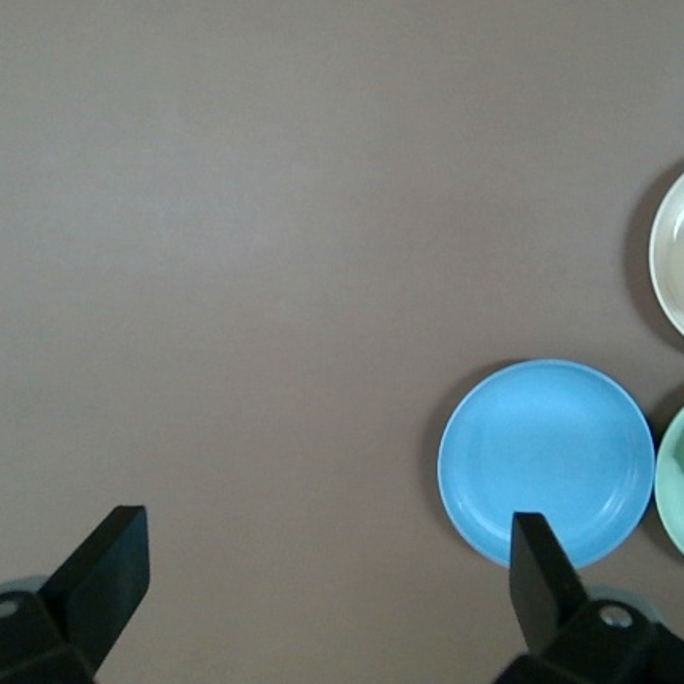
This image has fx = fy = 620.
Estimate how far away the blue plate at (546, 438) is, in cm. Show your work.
Real size ≈ 19.5 cm
Opposite edges: (438, 460), (652, 465)
Size in the image = √((652 − 438)² + (465 − 460)²) = 214 px
Depth = focal length × real size / size in the image = 620 × 19.5 / 214 = 56.5 cm
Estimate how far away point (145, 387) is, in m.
0.589
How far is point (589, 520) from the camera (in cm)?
57.8
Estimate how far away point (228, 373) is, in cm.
58.6
